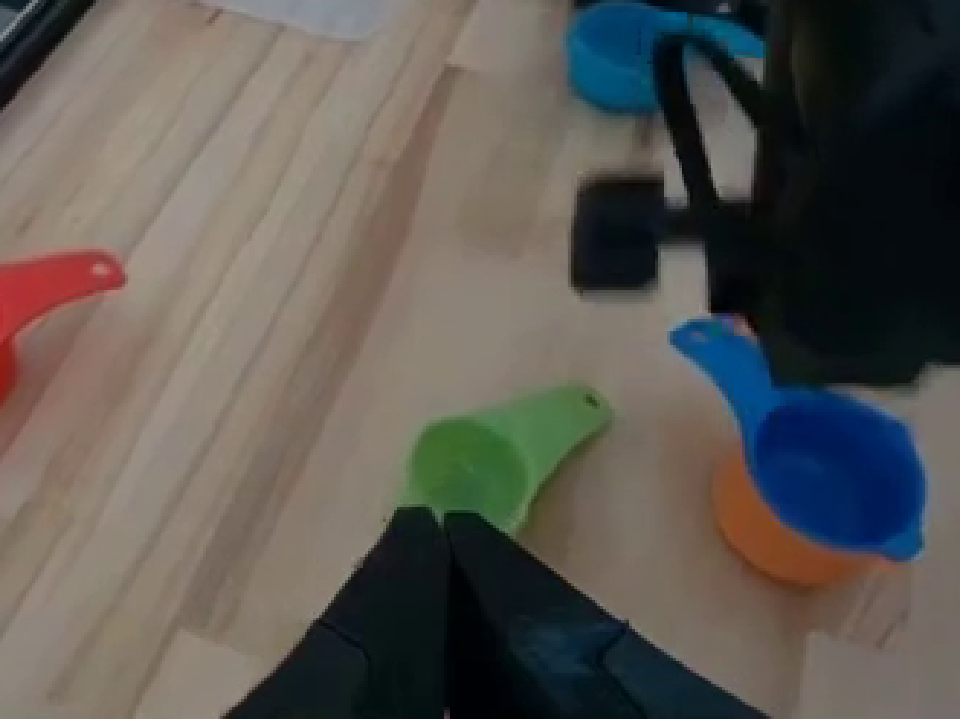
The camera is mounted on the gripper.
To swap the green cup at [488, 453] and the dark blue measuring cup at [830, 453], which way should someone at the camera slide the green cup at [488, 453], left or right?

Right

Which horizontal direction in the camera image points from the dark blue measuring cup at [830, 453] toward the green cup at [488, 453]: left or right?

Left

